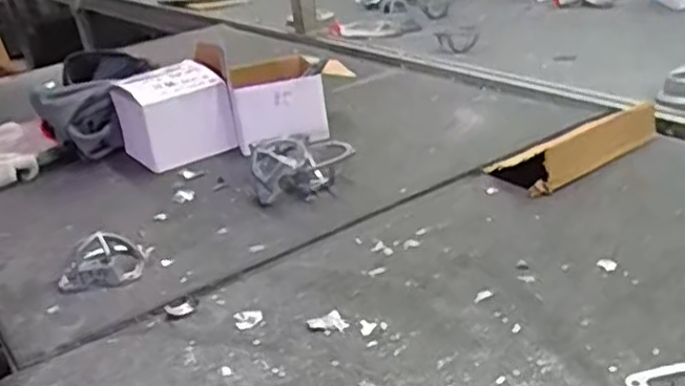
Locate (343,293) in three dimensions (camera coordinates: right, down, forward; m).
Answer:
(0.001, 0.098, 0.708)

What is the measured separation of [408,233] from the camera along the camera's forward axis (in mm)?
806

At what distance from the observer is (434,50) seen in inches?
56.71

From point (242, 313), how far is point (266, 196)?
9.86 inches

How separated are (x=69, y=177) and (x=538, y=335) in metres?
0.808

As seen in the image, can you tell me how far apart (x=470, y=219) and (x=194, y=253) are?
31.1cm

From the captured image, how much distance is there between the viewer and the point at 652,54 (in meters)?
1.391

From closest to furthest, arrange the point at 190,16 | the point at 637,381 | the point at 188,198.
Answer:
the point at 637,381
the point at 188,198
the point at 190,16

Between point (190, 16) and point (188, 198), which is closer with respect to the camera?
point (188, 198)

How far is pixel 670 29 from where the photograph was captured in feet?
4.931

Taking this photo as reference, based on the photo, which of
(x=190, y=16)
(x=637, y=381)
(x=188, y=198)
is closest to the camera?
(x=637, y=381)

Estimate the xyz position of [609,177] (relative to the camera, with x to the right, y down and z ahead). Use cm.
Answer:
(31.1, -1.8, 84.4)

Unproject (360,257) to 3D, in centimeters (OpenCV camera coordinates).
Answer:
(1.9, 6.8, 76.4)

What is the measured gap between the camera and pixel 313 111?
109.4 cm

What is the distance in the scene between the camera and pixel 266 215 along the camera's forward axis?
89.1 centimetres

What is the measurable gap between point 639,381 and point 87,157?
0.923 m

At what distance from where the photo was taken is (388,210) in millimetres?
856

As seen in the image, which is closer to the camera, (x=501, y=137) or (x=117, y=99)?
(x=501, y=137)

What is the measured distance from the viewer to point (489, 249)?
0.750 metres

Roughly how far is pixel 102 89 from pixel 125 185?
0.576ft

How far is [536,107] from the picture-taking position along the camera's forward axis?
107.3 cm

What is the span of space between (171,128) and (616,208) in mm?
648

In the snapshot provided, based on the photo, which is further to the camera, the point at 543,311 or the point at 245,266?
the point at 245,266
